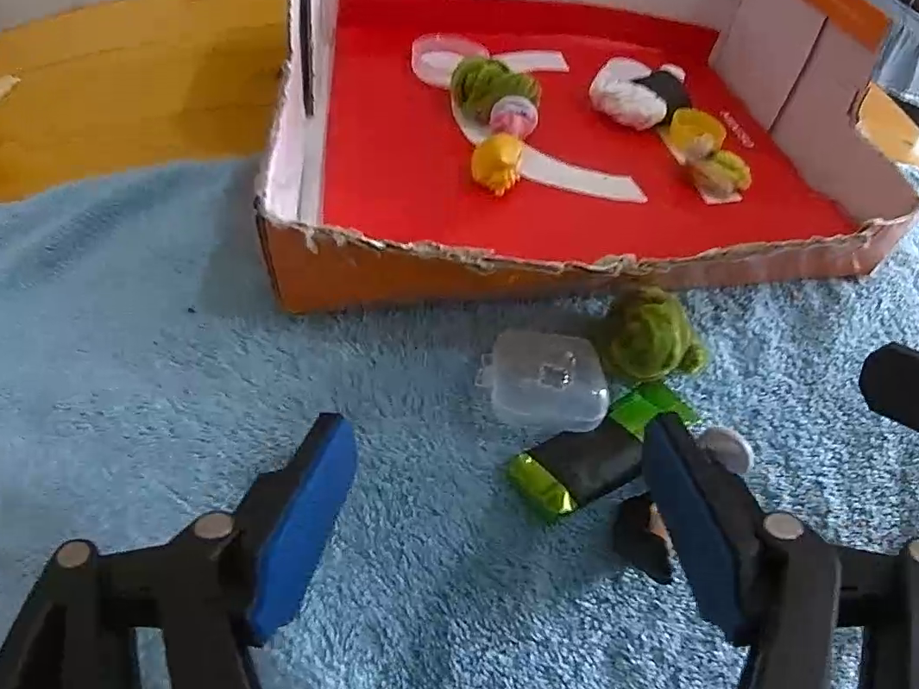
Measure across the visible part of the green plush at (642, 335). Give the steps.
Actual span ≈ 3.0 cm
Edge pixels: (621, 296), (665, 377)
Span in pixels = √((665 − 621)² + (377 − 296)²) = 92 px
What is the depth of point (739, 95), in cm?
31.9
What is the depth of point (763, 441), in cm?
16.8
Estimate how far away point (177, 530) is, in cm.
11.6
